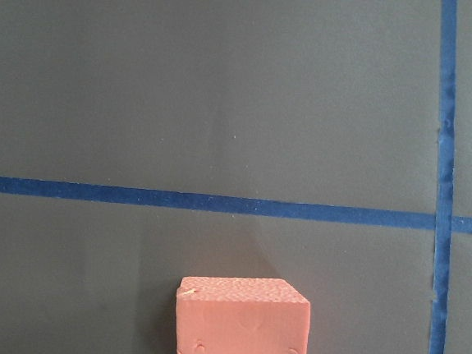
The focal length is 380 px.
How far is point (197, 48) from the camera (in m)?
0.232
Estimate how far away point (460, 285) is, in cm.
22.8
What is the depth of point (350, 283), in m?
0.227
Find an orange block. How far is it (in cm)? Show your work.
Pixel: (243, 328)
Endpoints: (177, 335), (307, 337)
Apparent span = √((307 − 177)² + (337 − 335)²) = 130 px
Actual span ≈ 5.7 cm
Depth = focal length × actual span / apparent span = 380 × 5.7 / 130 = 16.7 cm
